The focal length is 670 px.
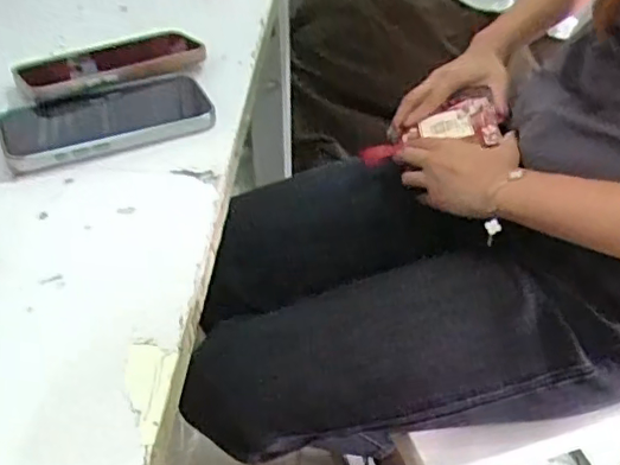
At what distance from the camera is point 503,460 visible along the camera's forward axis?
631mm

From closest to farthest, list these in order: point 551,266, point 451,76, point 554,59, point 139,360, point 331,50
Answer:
point 139,360 → point 551,266 → point 451,76 → point 554,59 → point 331,50

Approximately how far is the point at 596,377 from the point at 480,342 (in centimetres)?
11.2

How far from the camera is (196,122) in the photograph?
19.71 inches

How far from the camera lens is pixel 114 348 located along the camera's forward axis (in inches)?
14.01

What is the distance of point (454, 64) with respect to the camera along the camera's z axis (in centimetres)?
78.2

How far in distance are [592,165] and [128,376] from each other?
0.46 metres

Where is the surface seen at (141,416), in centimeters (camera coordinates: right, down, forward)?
(-8.1, 8.9, 32.1)

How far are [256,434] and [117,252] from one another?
299 millimetres

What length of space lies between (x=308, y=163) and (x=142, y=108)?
72.4 centimetres

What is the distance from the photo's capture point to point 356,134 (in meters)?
1.23

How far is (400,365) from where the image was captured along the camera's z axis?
24.25 inches

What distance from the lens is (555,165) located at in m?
0.63

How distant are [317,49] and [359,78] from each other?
15.1 centimetres

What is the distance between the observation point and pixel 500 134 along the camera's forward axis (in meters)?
0.70

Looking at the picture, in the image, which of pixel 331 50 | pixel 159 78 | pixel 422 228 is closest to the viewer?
pixel 159 78

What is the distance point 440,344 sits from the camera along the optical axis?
61.4 cm

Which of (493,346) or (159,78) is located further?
(493,346)

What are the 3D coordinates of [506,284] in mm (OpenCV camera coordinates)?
(180, 47, 607)

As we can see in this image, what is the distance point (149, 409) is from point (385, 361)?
1.084ft

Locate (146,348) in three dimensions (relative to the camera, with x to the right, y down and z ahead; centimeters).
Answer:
(-8.6, 6.0, 35.0)

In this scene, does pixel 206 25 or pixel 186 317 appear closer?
pixel 186 317

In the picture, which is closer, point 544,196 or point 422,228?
point 544,196
